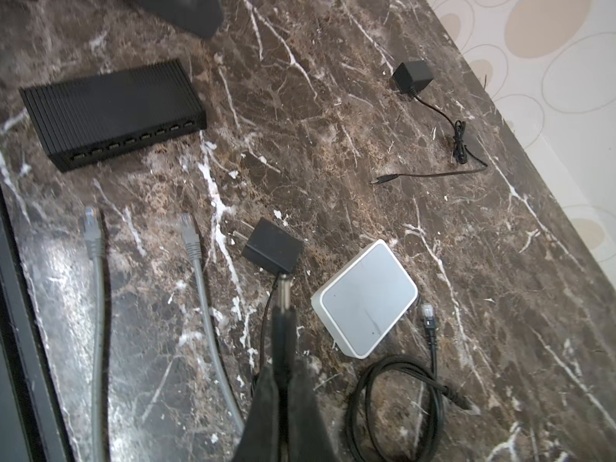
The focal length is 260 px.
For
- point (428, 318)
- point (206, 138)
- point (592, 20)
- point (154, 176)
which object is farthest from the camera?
point (592, 20)

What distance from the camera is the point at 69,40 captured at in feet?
0.819

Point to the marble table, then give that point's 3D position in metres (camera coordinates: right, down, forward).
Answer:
(335, 132), at (0.035, -0.122, 0.347)

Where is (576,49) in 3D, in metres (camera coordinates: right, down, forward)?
(0.420, -0.270, 0.447)

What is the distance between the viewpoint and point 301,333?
25.5 cm

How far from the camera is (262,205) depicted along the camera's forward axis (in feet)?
0.913

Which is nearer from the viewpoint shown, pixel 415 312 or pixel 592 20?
pixel 415 312

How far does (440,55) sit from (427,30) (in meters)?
0.055

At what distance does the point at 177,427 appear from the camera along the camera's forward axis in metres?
0.197

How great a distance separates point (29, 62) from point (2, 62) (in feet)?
0.069

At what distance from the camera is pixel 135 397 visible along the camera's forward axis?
191 millimetres

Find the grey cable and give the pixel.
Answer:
[98, 320]

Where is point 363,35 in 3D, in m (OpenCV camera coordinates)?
(0.088, -0.299, 0.431)

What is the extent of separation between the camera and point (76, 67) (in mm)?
245

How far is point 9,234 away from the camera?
18.8cm

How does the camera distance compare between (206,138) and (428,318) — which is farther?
(428,318)

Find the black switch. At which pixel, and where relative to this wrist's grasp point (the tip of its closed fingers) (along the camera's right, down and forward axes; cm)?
(111, 112), offset (-17.1, -15.2, 12.7)

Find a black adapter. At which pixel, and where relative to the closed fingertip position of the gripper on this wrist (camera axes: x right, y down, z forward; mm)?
(272,245), offset (-25, -36, 157)

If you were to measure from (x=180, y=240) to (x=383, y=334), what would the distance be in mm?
214

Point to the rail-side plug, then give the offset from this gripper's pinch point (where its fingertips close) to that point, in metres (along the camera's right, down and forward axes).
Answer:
(91, 226), offset (-0.175, -0.053, 0.110)

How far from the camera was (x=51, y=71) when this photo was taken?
23.5cm

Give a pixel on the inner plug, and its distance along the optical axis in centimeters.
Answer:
(189, 236), 23.1 centimeters

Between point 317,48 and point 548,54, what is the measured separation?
1.312 feet
